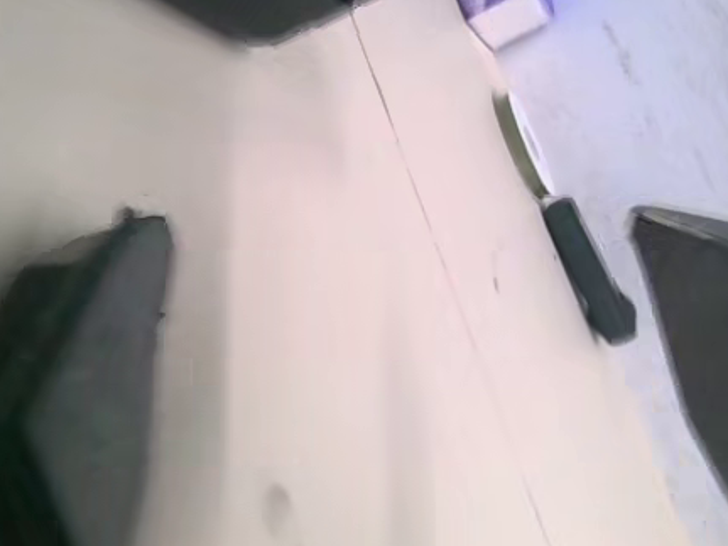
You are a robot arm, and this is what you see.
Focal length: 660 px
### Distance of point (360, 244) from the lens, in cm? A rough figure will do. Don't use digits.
Nineteen centimetres

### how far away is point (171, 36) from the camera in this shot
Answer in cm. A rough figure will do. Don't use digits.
Thirteen centimetres

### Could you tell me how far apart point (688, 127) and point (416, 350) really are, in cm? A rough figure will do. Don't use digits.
Forty-nine centimetres

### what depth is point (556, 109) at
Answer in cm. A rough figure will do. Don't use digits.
Sixty-two centimetres

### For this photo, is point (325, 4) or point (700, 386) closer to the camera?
Point (700, 386)

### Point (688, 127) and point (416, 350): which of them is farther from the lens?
Point (688, 127)

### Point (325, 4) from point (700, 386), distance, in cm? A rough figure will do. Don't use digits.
Eleven centimetres

